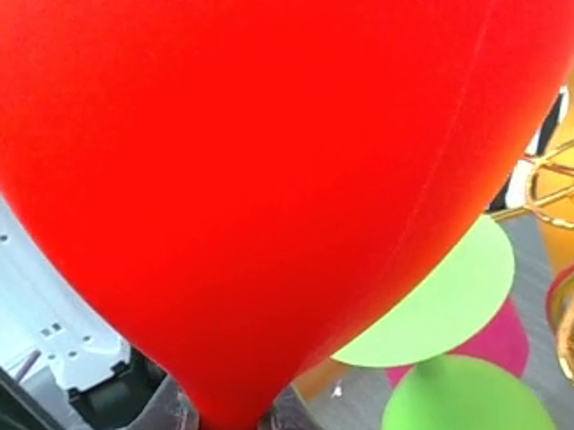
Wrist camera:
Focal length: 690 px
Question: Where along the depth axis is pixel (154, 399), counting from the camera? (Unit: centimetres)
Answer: 11.5 centimetres

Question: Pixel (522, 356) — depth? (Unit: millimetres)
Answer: 373 millimetres

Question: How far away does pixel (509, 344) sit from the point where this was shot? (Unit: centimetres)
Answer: 36.3 centimetres

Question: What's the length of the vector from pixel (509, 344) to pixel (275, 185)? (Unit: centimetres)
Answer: 32.2 centimetres

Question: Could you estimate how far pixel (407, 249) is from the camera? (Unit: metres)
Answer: 0.082 metres

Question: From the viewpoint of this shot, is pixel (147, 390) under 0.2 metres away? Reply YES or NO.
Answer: NO

